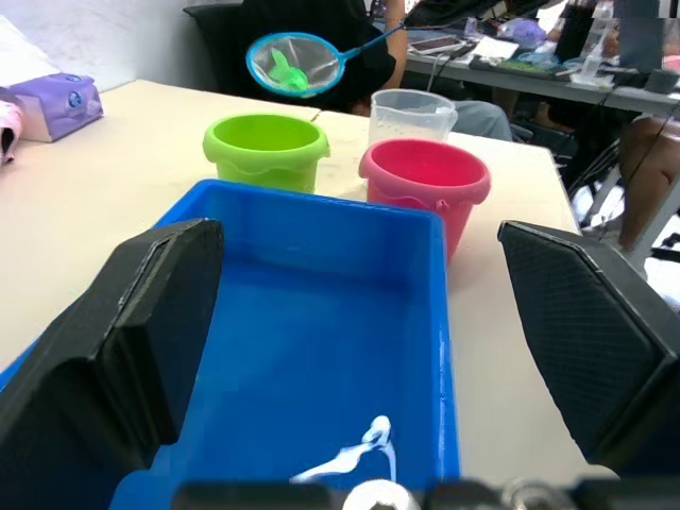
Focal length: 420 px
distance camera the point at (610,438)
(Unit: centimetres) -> Close to 6.4 cm.
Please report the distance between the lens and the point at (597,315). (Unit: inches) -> Approximately 2.6 in.
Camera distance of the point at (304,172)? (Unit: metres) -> Around 0.367 m.
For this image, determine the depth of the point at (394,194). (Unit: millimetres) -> Roughly 328 mm from the viewpoint.
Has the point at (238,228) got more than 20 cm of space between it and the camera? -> Yes.
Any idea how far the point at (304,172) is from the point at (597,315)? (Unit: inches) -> About 12.6 in, straight-line.
